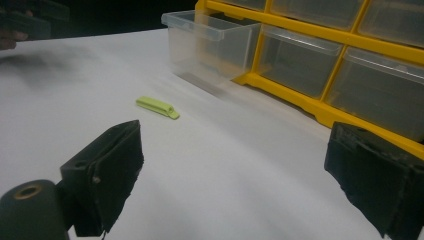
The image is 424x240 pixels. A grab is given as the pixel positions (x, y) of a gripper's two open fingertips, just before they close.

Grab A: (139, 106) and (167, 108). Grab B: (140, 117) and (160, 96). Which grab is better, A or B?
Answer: B

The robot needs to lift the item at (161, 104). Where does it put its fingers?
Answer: [[151, 124], [158, 94]]

